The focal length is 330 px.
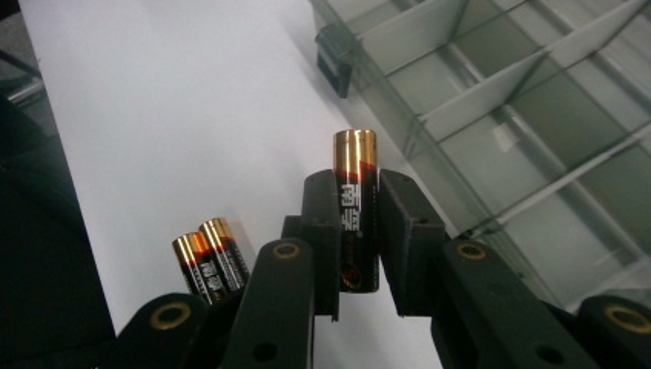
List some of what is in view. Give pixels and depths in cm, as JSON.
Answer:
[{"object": "black-and-copper battery", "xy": [353, 208], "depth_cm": 9.1}]

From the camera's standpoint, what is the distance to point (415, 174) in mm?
169

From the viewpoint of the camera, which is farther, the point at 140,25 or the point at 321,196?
the point at 140,25

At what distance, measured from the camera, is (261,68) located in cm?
20.1

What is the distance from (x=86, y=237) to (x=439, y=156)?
0.209 metres

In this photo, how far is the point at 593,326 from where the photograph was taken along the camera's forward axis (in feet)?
0.177

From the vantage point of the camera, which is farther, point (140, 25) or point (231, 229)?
point (140, 25)

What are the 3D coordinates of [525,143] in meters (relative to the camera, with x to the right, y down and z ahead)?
(0.103, -0.021, 0.170)

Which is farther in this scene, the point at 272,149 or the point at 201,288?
the point at 272,149

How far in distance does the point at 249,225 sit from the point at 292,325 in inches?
4.94

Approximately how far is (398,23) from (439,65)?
4.6cm

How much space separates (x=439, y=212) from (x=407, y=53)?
88mm

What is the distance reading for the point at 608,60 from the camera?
0.179 m

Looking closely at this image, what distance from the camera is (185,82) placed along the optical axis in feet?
0.666

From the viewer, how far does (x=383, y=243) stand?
0.089 metres

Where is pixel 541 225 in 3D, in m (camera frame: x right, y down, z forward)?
(0.102, 0.019, 0.156)

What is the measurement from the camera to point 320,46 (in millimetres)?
170

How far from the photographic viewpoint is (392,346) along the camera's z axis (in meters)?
0.148
